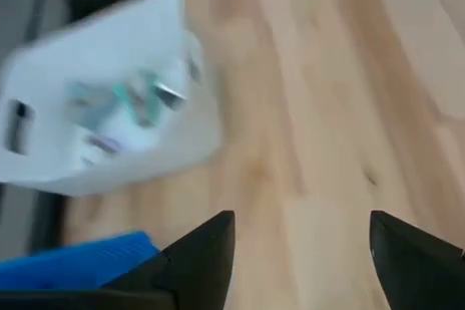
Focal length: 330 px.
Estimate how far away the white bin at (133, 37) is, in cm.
31.2
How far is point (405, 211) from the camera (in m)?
0.235
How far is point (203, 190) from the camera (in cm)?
29.1
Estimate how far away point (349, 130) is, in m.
0.270
